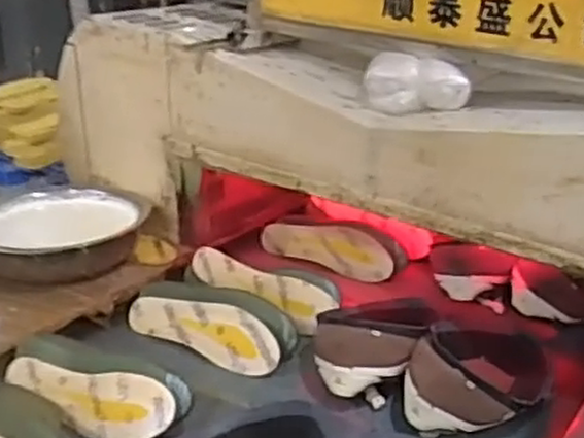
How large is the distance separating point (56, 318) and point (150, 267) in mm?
189

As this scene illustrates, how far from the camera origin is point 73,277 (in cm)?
126.4

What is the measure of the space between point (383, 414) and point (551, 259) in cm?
31.2

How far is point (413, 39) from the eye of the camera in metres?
1.13

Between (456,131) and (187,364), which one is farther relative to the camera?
(187,364)

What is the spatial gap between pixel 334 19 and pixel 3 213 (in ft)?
2.10

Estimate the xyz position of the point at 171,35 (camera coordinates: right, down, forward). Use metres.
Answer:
(-0.183, -0.286, 1.259)

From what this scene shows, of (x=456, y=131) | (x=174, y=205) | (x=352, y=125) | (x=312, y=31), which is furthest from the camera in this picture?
(x=174, y=205)

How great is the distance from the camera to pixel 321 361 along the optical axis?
103.4cm

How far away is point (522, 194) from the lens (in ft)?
3.16

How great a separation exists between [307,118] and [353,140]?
7.7cm

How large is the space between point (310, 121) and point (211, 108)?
0.20 m

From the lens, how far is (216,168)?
1288 millimetres

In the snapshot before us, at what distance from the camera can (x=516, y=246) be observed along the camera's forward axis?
99.2 cm

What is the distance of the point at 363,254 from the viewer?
1.38 meters

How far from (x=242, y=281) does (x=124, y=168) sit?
0.32 metres

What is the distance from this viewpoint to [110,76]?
1.37m

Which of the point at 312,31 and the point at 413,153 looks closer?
the point at 413,153

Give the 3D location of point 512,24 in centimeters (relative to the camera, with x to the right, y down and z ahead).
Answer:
(30.0, -26.8, 102.2)

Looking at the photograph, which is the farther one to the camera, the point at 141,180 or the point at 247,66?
the point at 141,180

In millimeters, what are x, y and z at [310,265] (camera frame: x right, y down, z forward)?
(36, 87, 1443)

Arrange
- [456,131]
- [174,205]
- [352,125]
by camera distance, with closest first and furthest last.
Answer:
[456,131]
[352,125]
[174,205]

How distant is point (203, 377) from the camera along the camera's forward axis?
1152 millimetres
